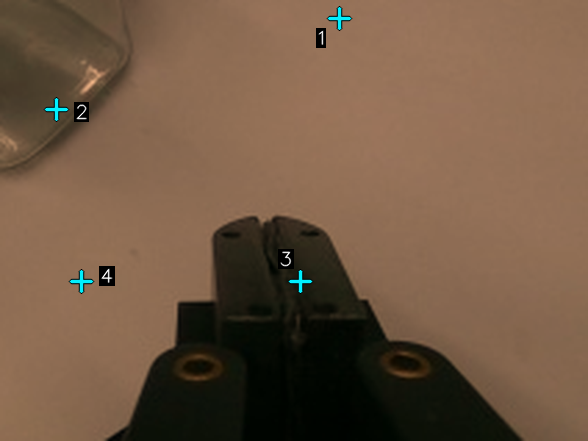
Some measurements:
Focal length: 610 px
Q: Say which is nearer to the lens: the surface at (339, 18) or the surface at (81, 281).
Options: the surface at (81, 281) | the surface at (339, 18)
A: the surface at (81, 281)
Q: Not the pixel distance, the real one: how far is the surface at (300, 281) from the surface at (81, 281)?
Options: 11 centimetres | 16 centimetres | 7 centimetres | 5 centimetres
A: 11 centimetres
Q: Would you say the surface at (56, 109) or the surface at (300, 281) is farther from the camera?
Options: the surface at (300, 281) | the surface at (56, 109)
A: the surface at (56, 109)
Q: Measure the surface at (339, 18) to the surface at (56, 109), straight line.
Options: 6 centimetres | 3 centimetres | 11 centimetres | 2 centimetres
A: 11 centimetres
